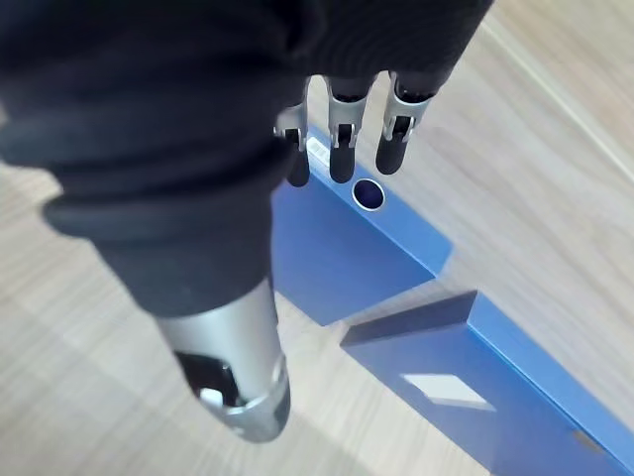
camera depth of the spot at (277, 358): 90 mm.
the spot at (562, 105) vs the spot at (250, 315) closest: The spot at (250, 315).
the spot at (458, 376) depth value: 298 mm.
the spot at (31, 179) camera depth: 368 mm.
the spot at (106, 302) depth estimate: 351 mm.
